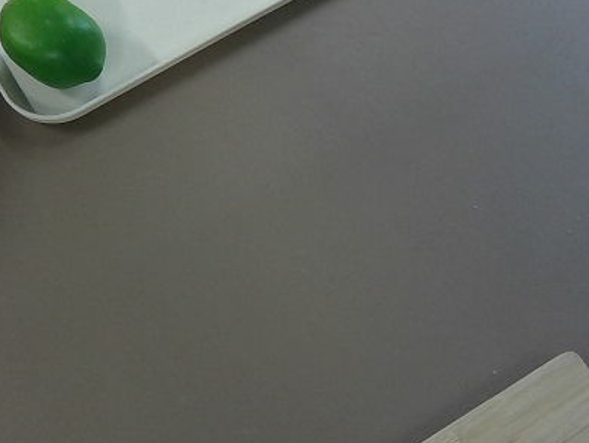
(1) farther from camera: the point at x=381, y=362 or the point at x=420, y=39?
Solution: The point at x=420, y=39
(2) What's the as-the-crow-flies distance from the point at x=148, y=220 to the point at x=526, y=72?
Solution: 254 millimeters
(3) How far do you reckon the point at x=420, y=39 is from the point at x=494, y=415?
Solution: 234 millimeters
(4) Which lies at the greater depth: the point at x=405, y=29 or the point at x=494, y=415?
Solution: The point at x=405, y=29
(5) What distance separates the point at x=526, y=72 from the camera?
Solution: 448 millimeters
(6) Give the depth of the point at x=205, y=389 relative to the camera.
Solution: 367 millimeters
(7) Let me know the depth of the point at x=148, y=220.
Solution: 397 millimeters
